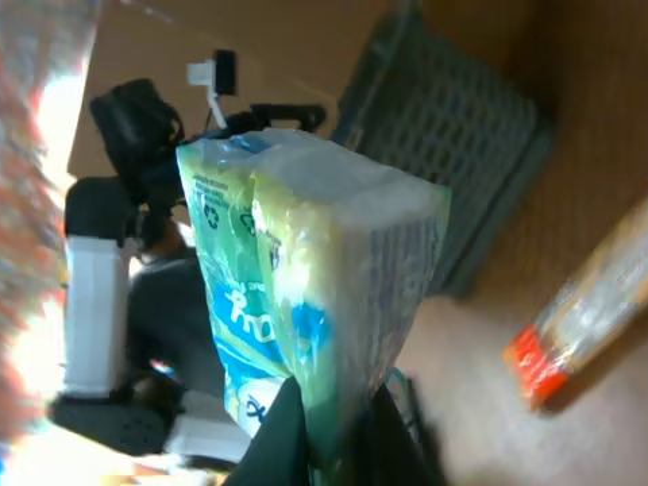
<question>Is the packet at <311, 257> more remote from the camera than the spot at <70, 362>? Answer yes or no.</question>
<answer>No.</answer>
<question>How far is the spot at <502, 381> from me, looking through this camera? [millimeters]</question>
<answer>554</answer>
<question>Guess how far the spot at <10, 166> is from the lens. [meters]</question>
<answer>2.565</answer>
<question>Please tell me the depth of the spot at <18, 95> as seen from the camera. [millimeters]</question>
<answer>2425</answer>
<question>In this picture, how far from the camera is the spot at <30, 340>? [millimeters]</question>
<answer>2982</answer>
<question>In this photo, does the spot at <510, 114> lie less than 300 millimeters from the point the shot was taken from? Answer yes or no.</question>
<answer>No.</answer>
